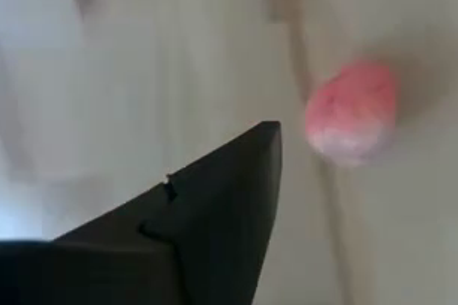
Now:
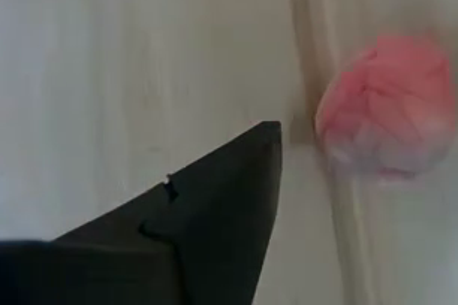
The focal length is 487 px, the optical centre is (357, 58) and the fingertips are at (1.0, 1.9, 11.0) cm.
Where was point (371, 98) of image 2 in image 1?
[336, 106]
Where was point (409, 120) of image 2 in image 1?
[361, 121]
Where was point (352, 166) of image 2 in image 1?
[325, 153]
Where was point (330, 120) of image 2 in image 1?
[309, 121]
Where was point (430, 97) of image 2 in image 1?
[373, 106]
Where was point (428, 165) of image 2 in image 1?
[375, 152]
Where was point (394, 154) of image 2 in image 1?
[350, 145]
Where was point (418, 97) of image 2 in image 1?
[366, 106]
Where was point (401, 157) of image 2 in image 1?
[355, 147]
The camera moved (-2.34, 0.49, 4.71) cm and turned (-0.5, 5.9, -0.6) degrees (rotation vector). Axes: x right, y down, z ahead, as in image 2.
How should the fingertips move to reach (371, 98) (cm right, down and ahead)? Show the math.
In image 1: (336, 106)
Lens distortion: small
Corrected for the turn = (336, 106) rotated by (0.5, -5.9, 0.6) degrees = (285, 102)
Parallax in x = 285 - 371 = -86 px
Pixels from centre = 285 - 357 = -72 px
Depth = (focal length * move right - pixels from centre * move ahead) / parallax = (487 * (-2.34) - (-72) * 4.71) / (-86) = (-1139.58 - (-339.12)) / (-86) = -800.46 / (-86) = 9.3 cm
Right of the camera = (x - centre x) * depth / focal length = (371 - 357) * 9.3 / 487 = 0.3 cm
Down from the camera = (y - centre y) * depth / focal length = (98 - 58) * 9.3 / 487 = 0.8 cm
From the fingertips = (right, down, depth) - fingertips = (0.3, 0.8, 9.3) - (1.0, 1.9, 11.0) = (-0.7, -1.1, -1.7) cm
Is that point where the fingertips would close? maybe
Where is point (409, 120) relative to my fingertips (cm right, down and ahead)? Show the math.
In image 1: (361, 121)
Lens distortion: small
Corrected for the turn = (361, 121) rotated by (0.5, -5.9, 0.6) degrees = (310, 117)
Parallax in x = 310 - 409 = -99 px
Pixels from centre = 310 - 357 = -47 px
Depth = (focal length * move right - pixels from centre * move ahead) / parallax = (487 * (-2.34) - (-47) * 4.71) / (-99) = (-1139.58 - (-221.37)) / (-99) = -918.21 / (-99) = 9.3 cm
Right of the camera = (x - centre x) * depth / focal length = (409 - 357) * 9.3 / 487 = 1.0 cm
Down from the camera = (y - centre y) * depth / focal length = (120 - 58) * 9.3 / 487 = 1.2 cm
From the fingertips = (right, down, depth) - fingertips = (1.0, 1.2, 9.3) - (1.0, 1.9, 11.0) = (0.0, -0.7, -1.7) cm
Is that point where the fingertips would close? maybe
